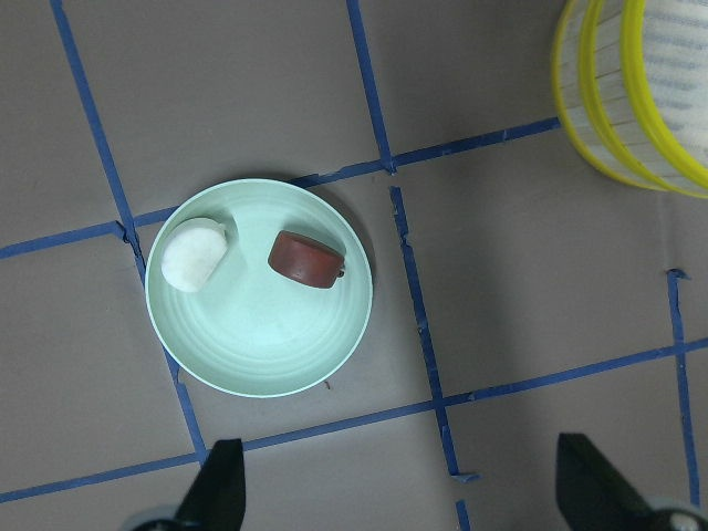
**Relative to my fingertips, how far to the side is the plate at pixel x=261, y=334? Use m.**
Left by 0.104 m

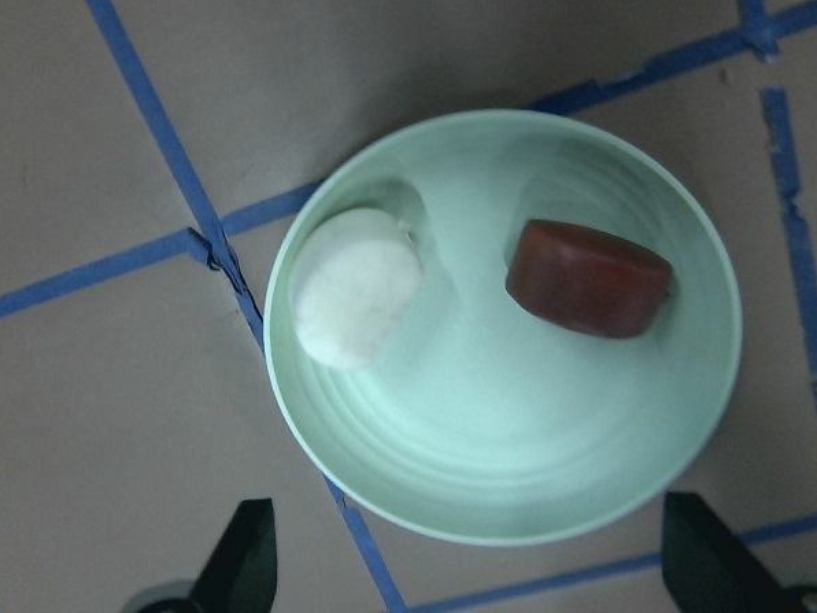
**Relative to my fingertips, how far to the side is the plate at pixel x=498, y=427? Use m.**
Right by 0.025 m

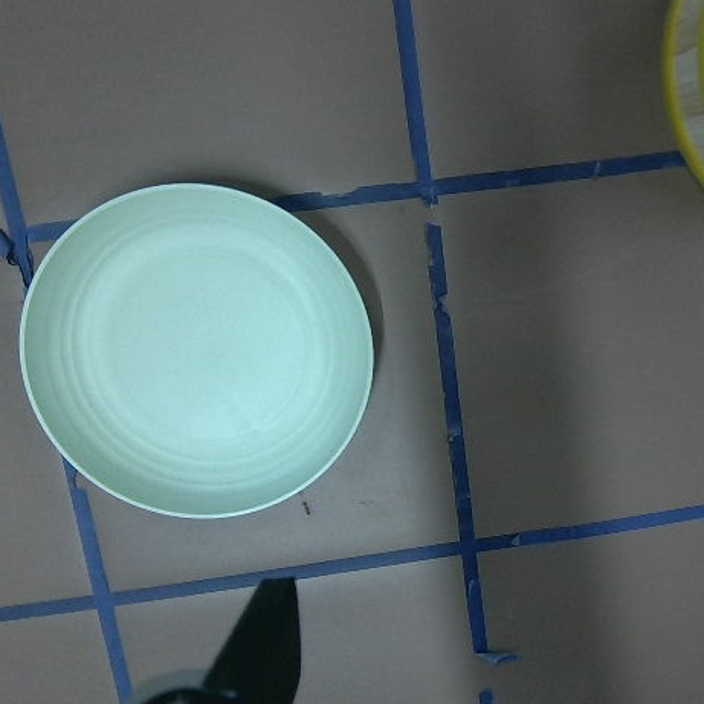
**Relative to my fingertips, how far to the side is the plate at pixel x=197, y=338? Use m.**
Left by 0.171 m

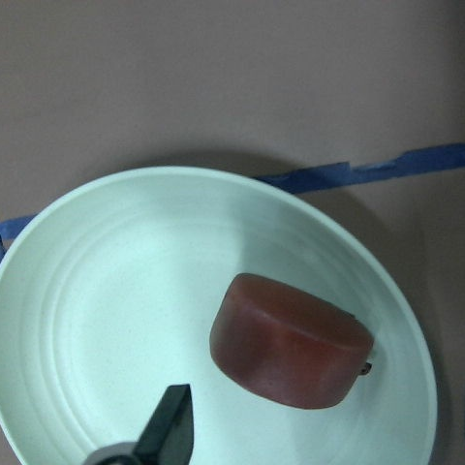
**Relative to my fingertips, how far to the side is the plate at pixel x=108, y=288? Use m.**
Left by 0.099 m

